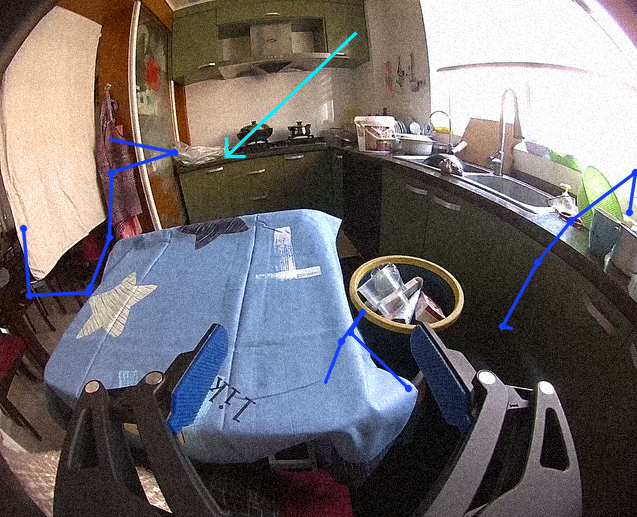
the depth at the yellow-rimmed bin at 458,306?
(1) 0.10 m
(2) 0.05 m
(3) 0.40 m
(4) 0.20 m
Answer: 3
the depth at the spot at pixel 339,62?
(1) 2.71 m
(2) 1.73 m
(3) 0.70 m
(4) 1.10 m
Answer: 2
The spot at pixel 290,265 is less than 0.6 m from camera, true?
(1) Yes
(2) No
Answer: 1
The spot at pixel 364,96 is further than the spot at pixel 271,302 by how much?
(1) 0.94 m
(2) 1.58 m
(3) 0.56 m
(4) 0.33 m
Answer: 2
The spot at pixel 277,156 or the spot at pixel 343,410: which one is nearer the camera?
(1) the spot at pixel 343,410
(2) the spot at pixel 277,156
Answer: 1
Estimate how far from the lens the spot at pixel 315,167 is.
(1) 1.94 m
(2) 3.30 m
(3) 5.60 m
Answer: 1
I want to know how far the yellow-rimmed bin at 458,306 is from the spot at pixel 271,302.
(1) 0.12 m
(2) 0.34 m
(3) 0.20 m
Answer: 2
